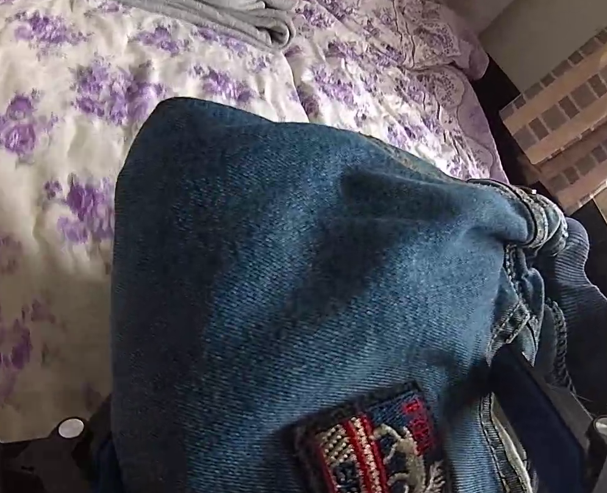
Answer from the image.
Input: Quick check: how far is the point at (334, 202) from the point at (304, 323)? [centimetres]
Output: Approx. 3.1 centimetres.
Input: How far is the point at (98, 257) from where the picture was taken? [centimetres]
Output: Approx. 15.9 centimetres.
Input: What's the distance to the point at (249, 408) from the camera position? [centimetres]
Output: Approx. 6.7 centimetres.
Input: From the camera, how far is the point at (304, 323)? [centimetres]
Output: Approx. 7.5 centimetres.
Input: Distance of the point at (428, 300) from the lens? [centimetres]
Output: Approx. 8.7 centimetres.
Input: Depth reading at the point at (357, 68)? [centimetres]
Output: Approx. 48.9 centimetres.
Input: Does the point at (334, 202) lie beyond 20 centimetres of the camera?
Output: No.
